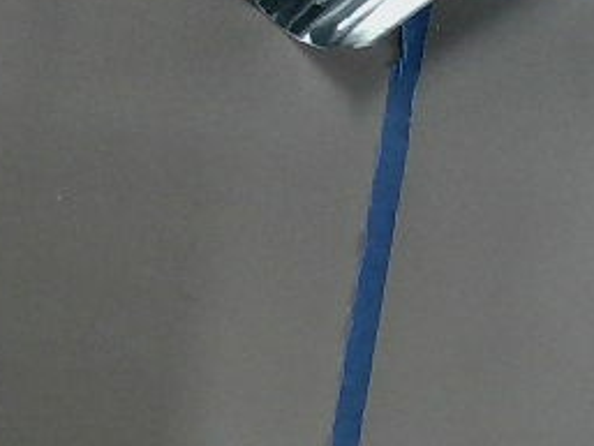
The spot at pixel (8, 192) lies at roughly 37.7 cm from the camera.
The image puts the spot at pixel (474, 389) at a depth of 37.2 cm.
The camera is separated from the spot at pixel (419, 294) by 37.3 cm.
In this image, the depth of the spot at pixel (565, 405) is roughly 37.1 cm.
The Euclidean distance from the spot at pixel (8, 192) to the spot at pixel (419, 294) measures 14.8 cm.
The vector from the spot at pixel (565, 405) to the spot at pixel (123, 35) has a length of 20.2 cm.
